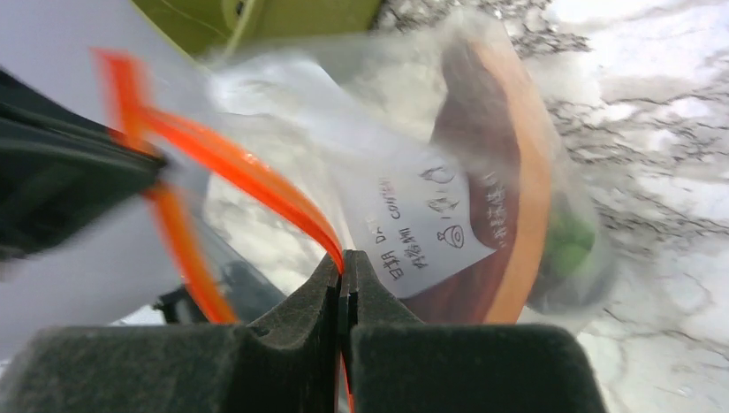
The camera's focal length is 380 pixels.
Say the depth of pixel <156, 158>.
0.150 metres or so.
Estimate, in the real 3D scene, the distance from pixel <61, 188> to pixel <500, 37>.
approx 0.345 metres
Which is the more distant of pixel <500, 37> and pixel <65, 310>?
Pixel <65, 310> is the farther one.
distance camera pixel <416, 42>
0.408 metres from the camera.
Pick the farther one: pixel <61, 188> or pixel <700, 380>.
Pixel <700, 380> is further.
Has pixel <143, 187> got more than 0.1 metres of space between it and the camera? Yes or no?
Yes
